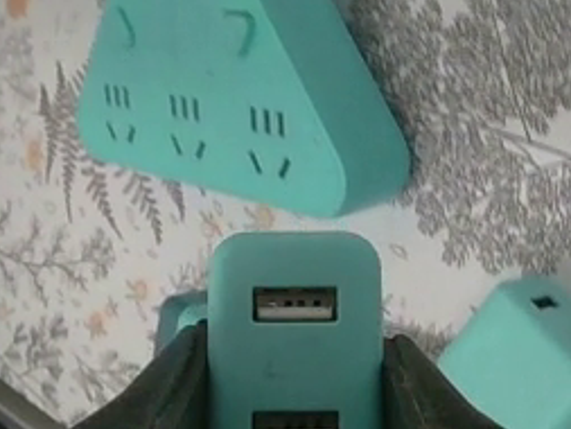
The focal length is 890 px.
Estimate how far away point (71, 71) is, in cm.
42.2
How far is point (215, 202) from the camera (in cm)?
35.5
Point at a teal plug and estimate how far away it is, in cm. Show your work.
Position in the image: (296, 319)
Edges: (211, 370), (380, 370)
Size in the image = 380 - 211 = 169 px
Physical size ≈ 2.4 cm
Depth = focal length * physical size / size in the image = 890 * 2.4 / 169 = 12.6 cm
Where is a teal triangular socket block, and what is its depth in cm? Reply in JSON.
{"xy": [226, 82], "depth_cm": 28.9}
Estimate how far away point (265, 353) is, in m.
0.128
